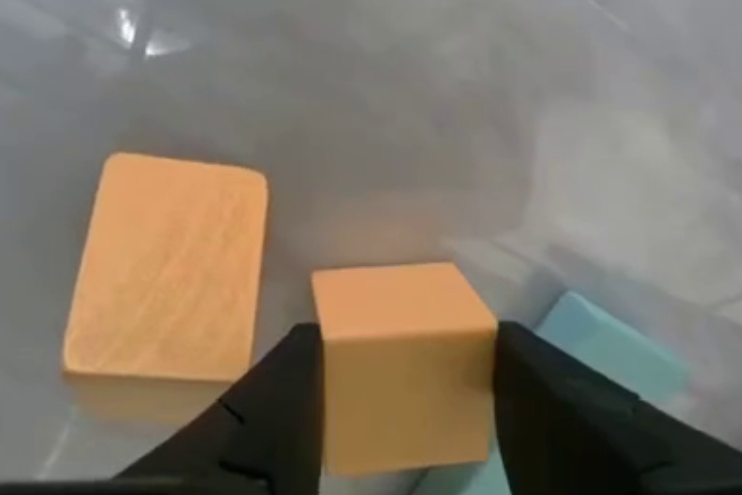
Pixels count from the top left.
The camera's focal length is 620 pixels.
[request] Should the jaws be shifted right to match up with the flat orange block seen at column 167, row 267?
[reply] Nope
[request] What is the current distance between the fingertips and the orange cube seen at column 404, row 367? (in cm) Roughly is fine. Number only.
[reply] 1
